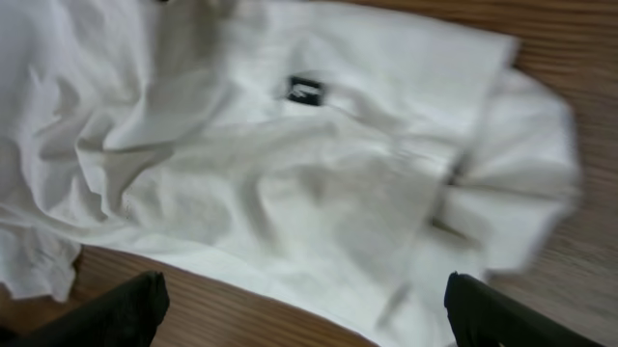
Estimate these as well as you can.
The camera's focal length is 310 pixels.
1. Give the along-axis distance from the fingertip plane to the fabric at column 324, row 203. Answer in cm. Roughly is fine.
8
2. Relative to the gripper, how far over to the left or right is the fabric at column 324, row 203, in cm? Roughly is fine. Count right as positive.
1
